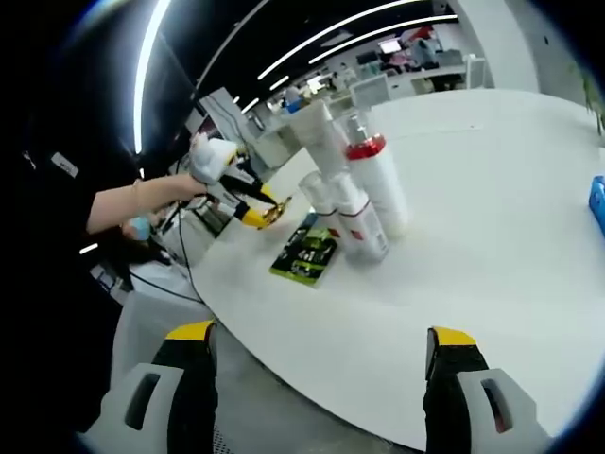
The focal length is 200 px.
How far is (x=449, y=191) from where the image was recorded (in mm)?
249

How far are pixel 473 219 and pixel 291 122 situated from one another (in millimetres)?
254

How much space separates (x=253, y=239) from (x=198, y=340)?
1.290 feet

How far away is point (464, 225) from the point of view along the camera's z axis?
7.82 inches

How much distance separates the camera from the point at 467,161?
266mm

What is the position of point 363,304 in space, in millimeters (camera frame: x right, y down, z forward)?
(54, 77, 208)

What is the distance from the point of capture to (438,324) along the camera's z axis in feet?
0.48

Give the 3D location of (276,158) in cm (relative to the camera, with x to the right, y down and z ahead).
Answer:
(-76.2, -153.3, 376.1)

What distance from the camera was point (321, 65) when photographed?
3.69 metres

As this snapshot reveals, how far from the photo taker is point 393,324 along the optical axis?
173 mm

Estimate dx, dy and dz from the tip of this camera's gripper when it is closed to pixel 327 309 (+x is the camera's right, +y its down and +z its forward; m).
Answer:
(0.004, 0.034, 0.098)

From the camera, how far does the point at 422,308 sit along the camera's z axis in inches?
6.60

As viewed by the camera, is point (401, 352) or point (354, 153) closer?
point (401, 352)

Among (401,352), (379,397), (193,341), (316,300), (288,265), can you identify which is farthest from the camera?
(288,265)

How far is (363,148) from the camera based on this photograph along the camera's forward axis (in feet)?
0.58

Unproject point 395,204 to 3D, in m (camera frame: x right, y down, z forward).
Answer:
(0.090, -0.033, 0.207)

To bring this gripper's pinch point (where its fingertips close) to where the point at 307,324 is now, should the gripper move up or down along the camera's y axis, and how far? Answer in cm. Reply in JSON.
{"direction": "down", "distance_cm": 5.4}

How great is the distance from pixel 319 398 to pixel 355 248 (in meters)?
0.17

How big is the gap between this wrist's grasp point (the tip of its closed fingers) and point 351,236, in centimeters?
11.1

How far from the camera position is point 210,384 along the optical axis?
0.05 m

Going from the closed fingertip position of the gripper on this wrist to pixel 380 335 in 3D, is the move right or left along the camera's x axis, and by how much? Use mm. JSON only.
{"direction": "right", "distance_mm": 54}

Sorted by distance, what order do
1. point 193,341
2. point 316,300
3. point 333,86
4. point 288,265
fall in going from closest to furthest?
point 193,341 < point 316,300 < point 288,265 < point 333,86

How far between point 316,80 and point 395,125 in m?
4.66

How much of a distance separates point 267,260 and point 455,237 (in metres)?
0.31

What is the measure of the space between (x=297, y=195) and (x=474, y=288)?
0.44 m

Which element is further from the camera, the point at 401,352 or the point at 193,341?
the point at 401,352

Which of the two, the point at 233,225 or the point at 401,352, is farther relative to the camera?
the point at 233,225
